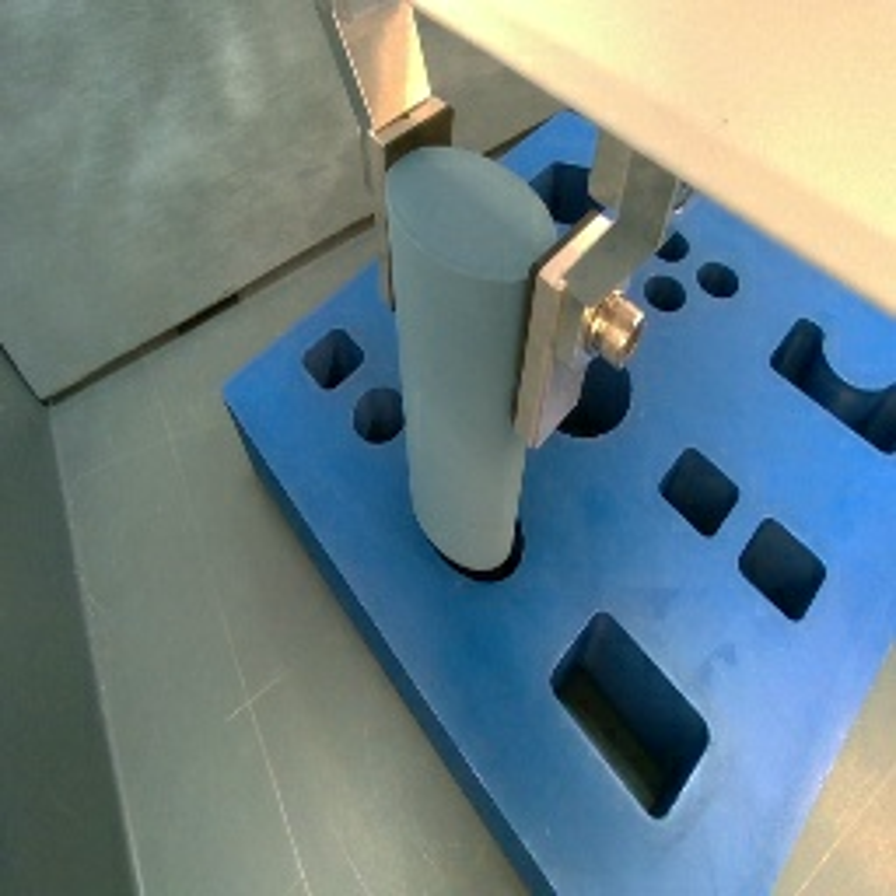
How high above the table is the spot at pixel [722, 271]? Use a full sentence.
Relative to the table, the height of the spot at pixel [722, 271] is 4.7 centimeters.
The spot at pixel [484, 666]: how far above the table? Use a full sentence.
The spot at pixel [484, 666] is 4.9 centimeters above the table.
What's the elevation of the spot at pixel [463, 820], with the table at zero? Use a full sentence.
Measured up from the table, the spot at pixel [463, 820] is at 0.0 centimeters.
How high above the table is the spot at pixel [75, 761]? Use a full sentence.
Relative to the table, the height of the spot at pixel [75, 761] is 1.6 centimeters.
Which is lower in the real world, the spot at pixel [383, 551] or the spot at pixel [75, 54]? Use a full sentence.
The one that's lower is the spot at pixel [383, 551].
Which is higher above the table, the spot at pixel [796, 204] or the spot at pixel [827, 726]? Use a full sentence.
The one that's higher is the spot at pixel [796, 204].
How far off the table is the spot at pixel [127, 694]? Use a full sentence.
Measured up from the table, the spot at pixel [127, 694] is at 0.0 centimeters.
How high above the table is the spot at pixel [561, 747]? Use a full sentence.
Relative to the table, the height of the spot at pixel [561, 747] is 4.9 centimeters.
